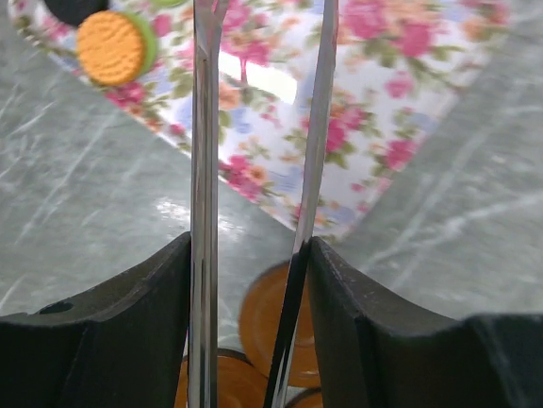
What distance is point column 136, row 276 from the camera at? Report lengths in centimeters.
9.8
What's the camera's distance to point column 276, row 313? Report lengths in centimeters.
30.0
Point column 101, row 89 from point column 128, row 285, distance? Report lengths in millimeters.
218
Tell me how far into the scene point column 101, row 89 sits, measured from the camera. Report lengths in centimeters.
26.2
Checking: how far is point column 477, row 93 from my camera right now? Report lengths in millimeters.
274
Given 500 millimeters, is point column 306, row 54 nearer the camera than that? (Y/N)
Y.
